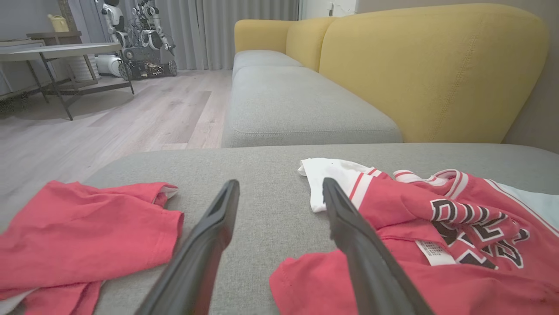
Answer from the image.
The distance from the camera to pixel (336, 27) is 1.245 m.
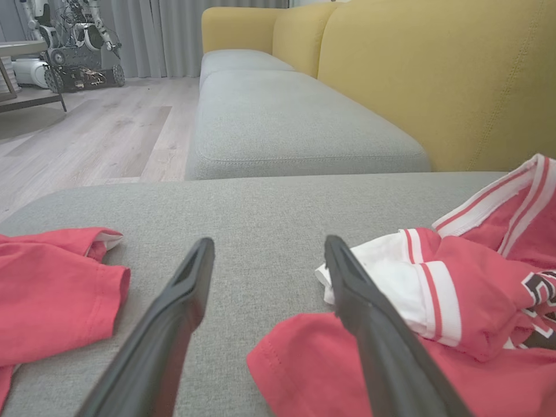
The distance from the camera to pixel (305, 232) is 0.298 m.
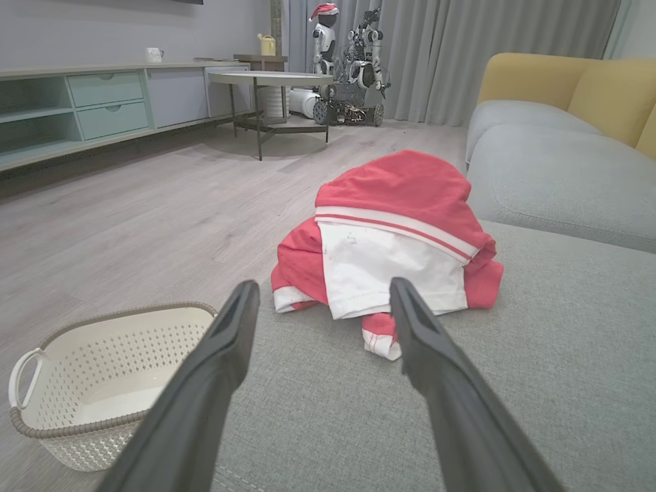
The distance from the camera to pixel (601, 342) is 0.275 m.
